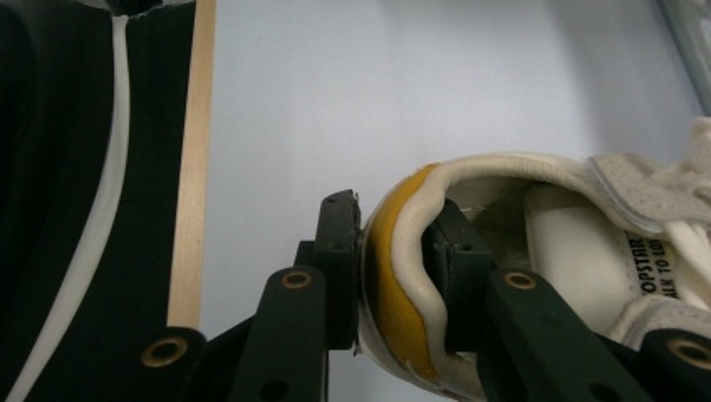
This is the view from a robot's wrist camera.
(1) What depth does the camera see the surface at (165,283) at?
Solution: 25.2 centimetres
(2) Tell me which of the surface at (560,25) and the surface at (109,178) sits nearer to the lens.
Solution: The surface at (560,25)
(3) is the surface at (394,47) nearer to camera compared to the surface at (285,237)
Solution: No
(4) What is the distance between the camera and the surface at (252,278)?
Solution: 16.8 centimetres
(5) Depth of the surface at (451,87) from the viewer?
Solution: 19.6 centimetres
